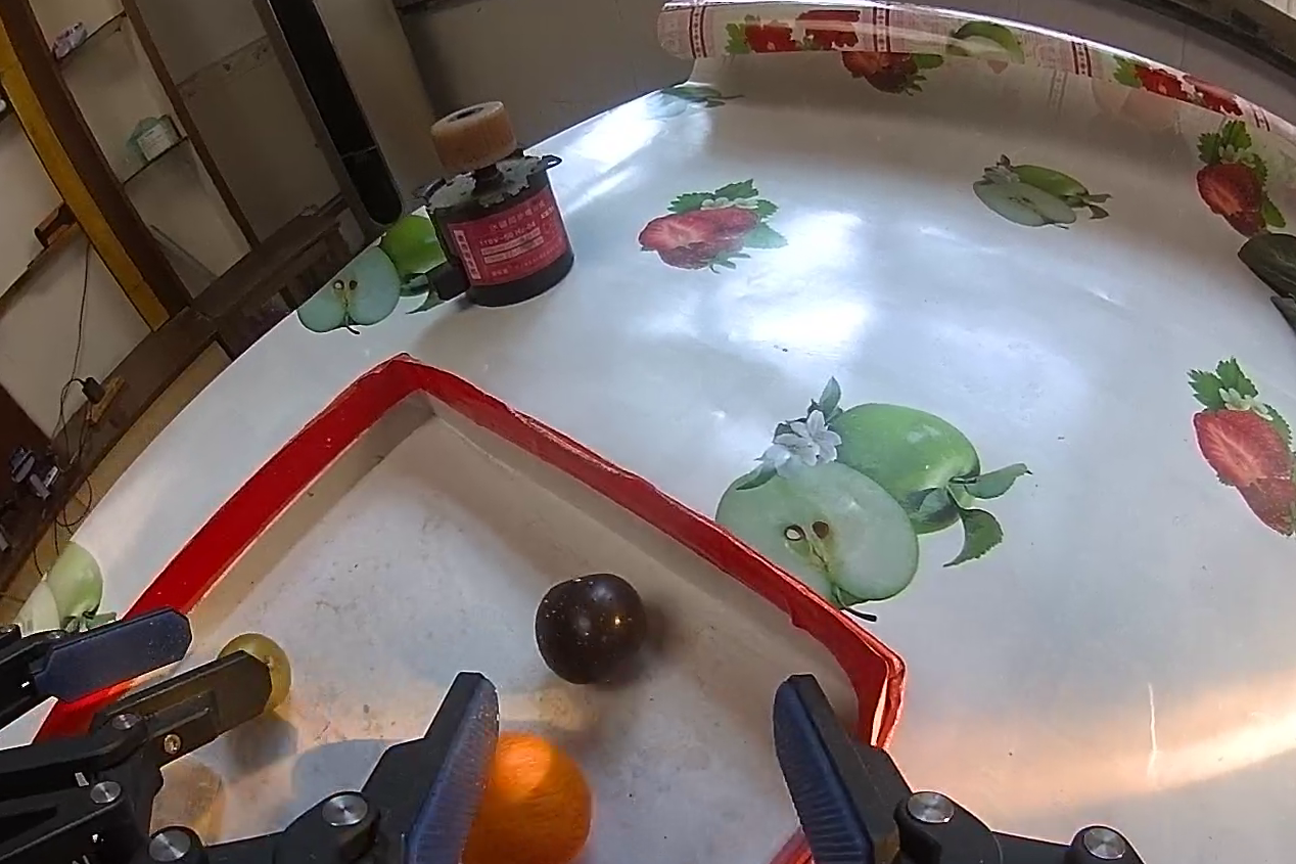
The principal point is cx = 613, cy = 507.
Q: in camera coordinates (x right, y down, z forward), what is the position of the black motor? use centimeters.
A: (-5.6, -12.5, 25.2)
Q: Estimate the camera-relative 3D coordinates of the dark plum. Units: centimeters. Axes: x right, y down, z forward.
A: (-0.9, 2.4, 14.7)
